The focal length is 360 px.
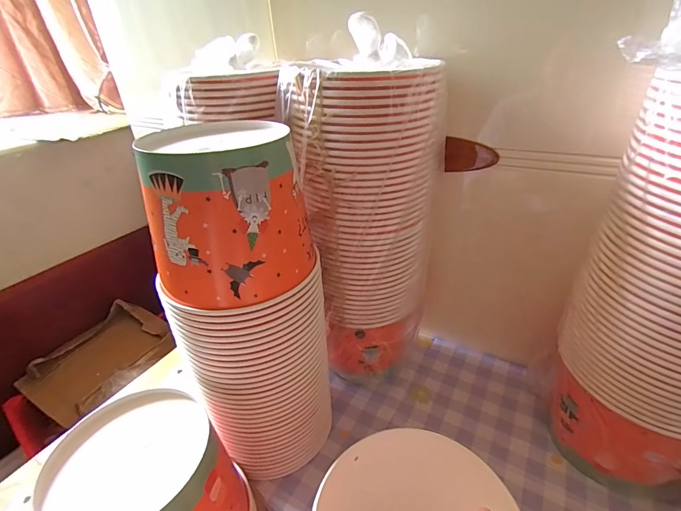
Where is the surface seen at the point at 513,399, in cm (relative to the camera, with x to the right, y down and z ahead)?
(25.4, 21.2, 53.1)

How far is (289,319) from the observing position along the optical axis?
1.360ft

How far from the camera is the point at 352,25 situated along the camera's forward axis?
1.170 feet

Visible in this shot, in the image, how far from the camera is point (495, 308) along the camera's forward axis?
3.026ft

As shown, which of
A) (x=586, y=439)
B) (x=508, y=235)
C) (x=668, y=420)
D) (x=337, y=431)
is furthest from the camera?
(x=508, y=235)

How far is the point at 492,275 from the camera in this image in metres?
0.927

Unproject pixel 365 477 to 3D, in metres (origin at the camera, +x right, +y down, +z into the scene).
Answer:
(0.023, 0.207, 0.335)

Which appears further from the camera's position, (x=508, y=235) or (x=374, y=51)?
(x=508, y=235)

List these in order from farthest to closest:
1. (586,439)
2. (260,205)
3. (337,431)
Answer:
(337,431) → (586,439) → (260,205)

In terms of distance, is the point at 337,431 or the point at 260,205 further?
the point at 337,431

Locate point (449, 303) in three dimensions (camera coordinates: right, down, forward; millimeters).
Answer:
(296, 130, 976)

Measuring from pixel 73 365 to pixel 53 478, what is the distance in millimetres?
720

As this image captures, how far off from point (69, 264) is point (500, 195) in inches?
41.83

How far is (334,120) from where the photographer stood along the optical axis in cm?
35.2

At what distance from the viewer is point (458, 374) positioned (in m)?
0.573

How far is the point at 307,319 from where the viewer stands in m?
0.429

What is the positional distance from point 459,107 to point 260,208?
0.965m

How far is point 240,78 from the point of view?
39.7 centimetres

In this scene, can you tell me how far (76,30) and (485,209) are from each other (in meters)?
1.437

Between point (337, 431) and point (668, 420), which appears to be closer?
point (668, 420)

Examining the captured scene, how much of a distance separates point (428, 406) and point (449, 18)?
97.1 centimetres

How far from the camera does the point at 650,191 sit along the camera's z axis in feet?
0.933

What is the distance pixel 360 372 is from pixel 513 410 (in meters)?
0.224
